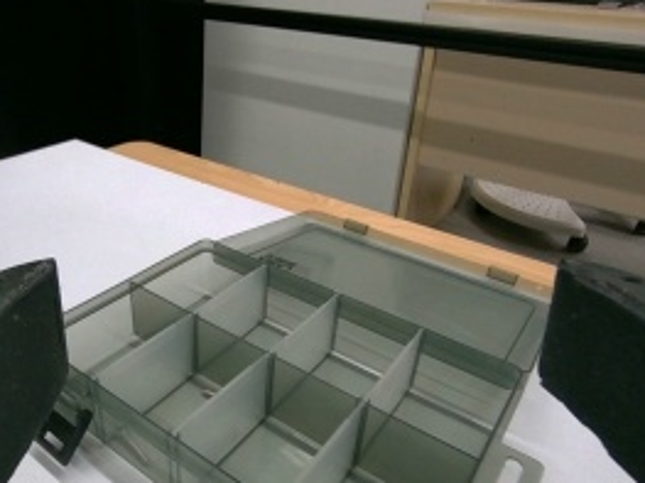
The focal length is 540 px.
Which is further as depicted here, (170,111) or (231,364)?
(170,111)

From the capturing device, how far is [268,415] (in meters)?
0.259

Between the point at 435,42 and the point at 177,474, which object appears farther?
the point at 435,42

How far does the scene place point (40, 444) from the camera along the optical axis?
21.9 centimetres

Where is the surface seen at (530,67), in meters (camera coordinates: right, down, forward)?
(0.452, -0.382, 1.236)

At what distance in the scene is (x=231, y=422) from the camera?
0.230 m

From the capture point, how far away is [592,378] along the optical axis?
0.086 meters

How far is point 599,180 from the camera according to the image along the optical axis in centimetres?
124.8

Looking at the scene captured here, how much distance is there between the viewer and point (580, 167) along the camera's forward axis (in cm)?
126.1

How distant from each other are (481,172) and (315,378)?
1.245 m

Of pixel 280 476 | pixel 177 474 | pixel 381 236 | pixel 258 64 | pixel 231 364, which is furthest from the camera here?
pixel 258 64

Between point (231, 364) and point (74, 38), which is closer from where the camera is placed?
point (231, 364)

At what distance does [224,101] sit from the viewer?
1.622m

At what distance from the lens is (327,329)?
291mm

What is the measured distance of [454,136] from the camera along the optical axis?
4.560 ft

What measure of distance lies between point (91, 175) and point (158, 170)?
6.7 cm

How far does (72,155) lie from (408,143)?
1.027 metres

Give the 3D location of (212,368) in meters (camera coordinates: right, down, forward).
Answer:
(-0.058, 0.066, 0.271)

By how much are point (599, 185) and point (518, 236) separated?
2.116 feet

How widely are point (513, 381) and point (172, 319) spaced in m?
0.167

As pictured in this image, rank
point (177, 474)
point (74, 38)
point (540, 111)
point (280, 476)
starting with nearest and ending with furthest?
point (177, 474), point (280, 476), point (74, 38), point (540, 111)

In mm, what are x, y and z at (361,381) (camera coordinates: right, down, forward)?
(20, 75, 290)

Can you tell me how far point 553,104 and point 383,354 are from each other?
110.3 centimetres
